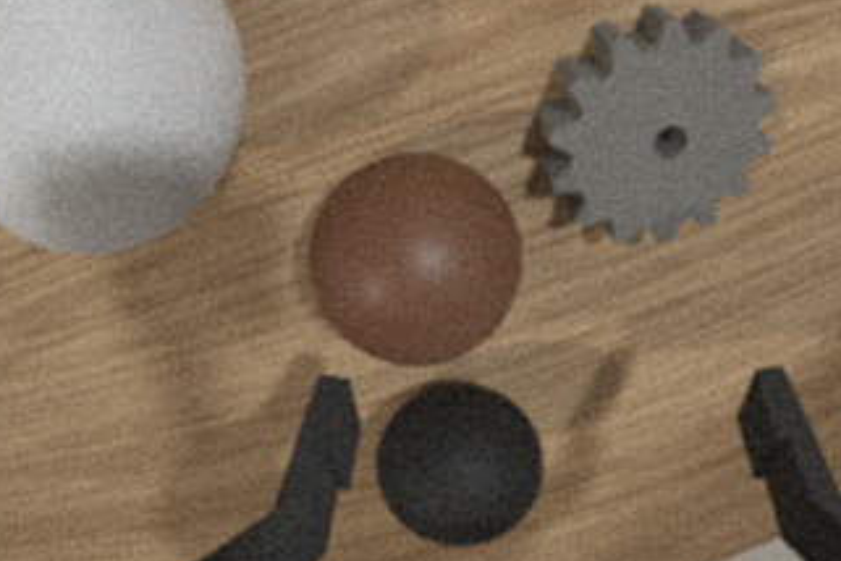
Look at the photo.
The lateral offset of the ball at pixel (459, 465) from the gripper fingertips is 1.9 cm to the left.
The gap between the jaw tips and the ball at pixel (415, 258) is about 4.3 cm.
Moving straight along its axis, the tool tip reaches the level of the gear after 3.2 cm.
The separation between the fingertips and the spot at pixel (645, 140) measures 5.4 cm.
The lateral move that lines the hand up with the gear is 1.6 cm to the right.
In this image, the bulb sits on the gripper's left.
